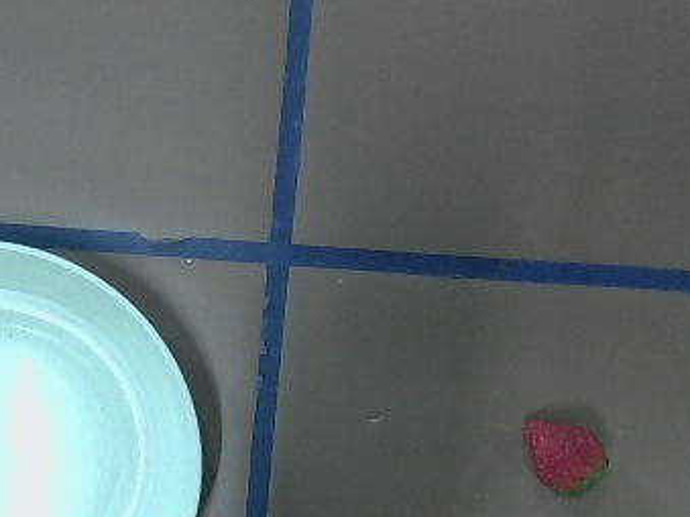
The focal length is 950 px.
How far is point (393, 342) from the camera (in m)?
0.43
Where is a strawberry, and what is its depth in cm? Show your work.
Position in the image: (568, 456)
Opposite edges: (558, 423), (579, 492)
Size in the image = √((579 - 558)² + (492 - 423)²) = 72 px
Physical size ≈ 3.2 cm
Distance = focal length · physical size / size in the image = 950 · 3.2 / 72 = 42.2 cm
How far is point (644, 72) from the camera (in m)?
0.41
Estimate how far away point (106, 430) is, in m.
0.44
